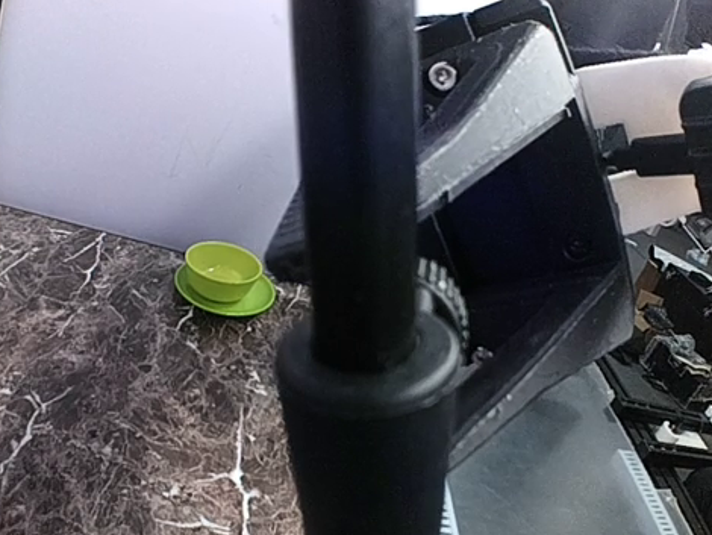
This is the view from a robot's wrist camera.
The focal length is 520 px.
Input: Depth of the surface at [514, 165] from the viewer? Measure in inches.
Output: 5.2 in
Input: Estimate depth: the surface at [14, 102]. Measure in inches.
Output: 30.0 in
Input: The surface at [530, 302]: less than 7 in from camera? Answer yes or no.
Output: Yes
